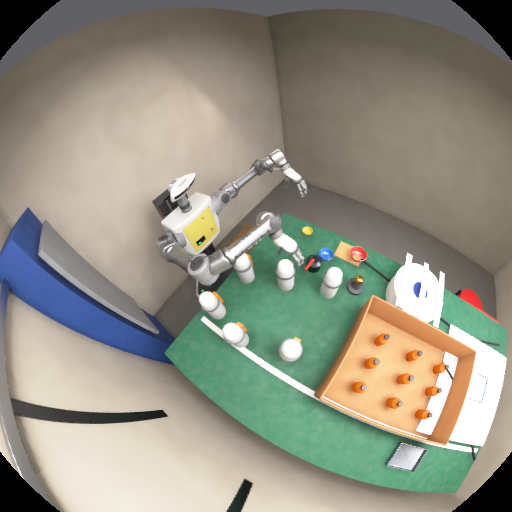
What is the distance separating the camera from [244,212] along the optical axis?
257.3 centimetres

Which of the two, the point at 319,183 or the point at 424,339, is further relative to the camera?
the point at 319,183

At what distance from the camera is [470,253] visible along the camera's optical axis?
156.6 cm

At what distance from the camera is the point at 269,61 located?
150.3 centimetres

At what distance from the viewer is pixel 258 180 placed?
8.221 feet

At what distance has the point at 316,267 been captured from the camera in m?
1.052

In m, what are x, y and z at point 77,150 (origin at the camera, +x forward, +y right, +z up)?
(0.725, -1.133, 0.670)

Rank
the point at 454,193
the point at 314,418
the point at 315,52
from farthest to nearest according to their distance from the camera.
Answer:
the point at 454,193
the point at 315,52
the point at 314,418

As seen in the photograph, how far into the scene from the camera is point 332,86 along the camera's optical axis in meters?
1.496

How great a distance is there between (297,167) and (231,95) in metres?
1.605

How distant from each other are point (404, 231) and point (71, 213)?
3.482 meters

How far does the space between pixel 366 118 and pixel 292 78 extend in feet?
3.370

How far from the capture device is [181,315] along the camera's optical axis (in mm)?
1890

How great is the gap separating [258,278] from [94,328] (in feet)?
3.332

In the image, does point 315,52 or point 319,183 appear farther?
point 319,183

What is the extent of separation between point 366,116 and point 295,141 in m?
1.116

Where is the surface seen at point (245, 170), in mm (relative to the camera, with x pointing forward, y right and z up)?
(2202, -128, 1038)

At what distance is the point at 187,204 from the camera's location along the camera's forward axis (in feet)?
3.297

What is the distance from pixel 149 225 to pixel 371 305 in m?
1.713

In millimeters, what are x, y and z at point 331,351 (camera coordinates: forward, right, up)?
(825, 371, -469)

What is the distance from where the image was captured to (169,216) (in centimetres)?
104.3

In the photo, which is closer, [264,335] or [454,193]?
[264,335]

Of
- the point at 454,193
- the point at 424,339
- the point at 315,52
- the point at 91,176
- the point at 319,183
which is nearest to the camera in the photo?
the point at 424,339
